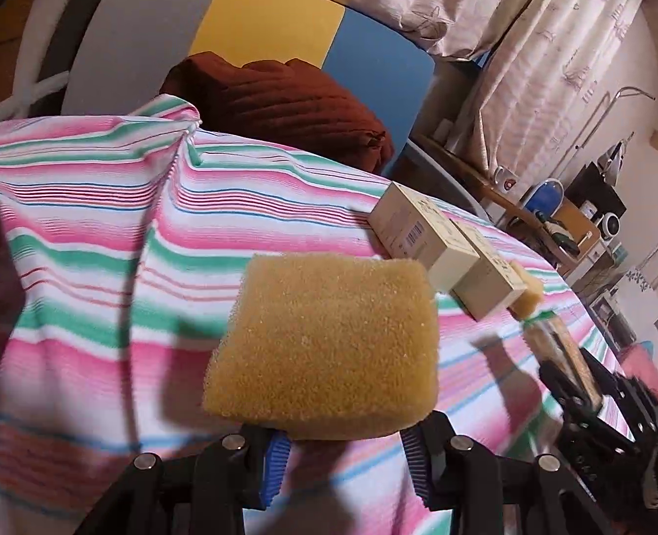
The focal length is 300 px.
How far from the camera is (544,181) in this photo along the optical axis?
1547 mm

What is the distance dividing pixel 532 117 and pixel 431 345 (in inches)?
60.22

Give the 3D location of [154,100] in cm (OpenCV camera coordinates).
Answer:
(-22.4, -22.2, 30.0)

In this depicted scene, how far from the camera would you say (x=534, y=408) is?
190 mm

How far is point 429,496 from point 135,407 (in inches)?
3.83

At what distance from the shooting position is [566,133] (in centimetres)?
115.4

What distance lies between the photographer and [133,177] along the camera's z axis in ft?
0.620

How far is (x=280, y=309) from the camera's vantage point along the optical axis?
8.9 centimetres

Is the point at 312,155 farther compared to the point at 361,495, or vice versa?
the point at 312,155

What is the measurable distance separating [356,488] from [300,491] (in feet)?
0.080

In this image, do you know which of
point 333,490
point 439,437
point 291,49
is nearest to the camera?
point 439,437

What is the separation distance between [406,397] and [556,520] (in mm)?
51

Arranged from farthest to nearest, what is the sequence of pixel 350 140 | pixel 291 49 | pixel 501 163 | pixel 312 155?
pixel 501 163 > pixel 291 49 > pixel 350 140 > pixel 312 155

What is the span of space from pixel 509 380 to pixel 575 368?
0.060 metres

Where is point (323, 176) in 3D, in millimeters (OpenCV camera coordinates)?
(-7, -103, 331)

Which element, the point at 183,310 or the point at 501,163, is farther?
the point at 501,163

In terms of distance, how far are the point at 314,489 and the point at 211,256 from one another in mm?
130

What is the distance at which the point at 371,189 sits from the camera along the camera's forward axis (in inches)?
14.31

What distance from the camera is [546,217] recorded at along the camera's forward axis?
4.845 ft

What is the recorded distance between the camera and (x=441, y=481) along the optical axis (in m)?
0.060

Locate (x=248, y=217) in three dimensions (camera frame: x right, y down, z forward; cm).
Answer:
(-5.7, -3.6, 20.9)

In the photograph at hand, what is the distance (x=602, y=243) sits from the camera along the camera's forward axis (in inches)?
59.87

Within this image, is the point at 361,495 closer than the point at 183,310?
Yes
